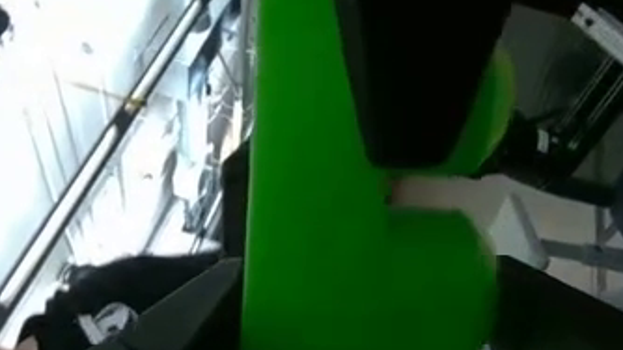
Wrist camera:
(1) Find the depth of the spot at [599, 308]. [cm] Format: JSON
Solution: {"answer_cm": 8.1}
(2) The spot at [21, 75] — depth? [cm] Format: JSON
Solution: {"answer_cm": 316.9}
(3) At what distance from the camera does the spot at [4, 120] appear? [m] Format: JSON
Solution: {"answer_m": 3.131}
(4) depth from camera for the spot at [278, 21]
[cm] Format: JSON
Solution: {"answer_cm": 9.0}
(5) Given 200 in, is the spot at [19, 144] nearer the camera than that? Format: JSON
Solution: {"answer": true}
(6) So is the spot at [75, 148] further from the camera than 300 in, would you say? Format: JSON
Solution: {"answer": false}
